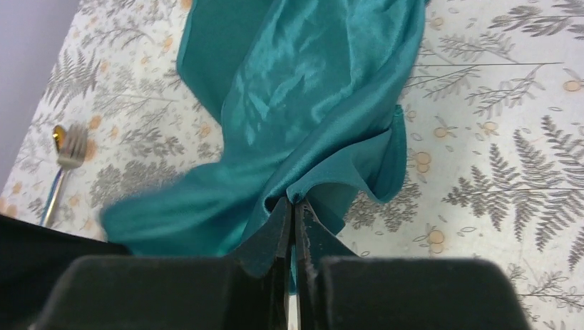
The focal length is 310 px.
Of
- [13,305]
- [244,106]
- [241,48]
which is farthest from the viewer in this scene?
[241,48]

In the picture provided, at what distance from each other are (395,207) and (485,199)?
6.2 centimetres

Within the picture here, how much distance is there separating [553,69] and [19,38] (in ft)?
2.224

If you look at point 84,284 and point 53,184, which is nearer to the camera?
point 84,284

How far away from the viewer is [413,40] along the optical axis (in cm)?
25.3

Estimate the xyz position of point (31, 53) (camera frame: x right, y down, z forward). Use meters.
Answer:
(-0.421, -0.181, 0.498)

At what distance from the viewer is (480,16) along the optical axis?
24.3 centimetres

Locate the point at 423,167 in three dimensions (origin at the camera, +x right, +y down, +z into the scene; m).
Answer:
(0.101, 0.002, 0.237)

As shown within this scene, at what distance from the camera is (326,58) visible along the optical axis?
0.287 metres

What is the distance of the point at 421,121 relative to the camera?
24.5 centimetres

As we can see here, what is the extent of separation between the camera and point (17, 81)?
49.0cm

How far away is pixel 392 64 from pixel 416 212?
0.396 feet

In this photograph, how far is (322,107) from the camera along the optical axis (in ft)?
0.906

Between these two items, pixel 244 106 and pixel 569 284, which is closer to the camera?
pixel 569 284

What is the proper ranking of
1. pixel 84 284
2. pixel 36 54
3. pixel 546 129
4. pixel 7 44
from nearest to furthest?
pixel 84 284 < pixel 546 129 < pixel 7 44 < pixel 36 54

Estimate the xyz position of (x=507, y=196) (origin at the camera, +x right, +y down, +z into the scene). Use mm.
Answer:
(150, 22, 211)

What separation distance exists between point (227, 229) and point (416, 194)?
0.482 feet

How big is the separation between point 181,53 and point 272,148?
0.186m

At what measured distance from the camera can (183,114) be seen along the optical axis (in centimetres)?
34.9

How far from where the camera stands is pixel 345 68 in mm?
276

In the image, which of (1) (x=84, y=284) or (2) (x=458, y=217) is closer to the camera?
(1) (x=84, y=284)

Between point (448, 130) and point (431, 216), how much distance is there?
0.222ft

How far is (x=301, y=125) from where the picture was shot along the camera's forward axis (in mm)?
279
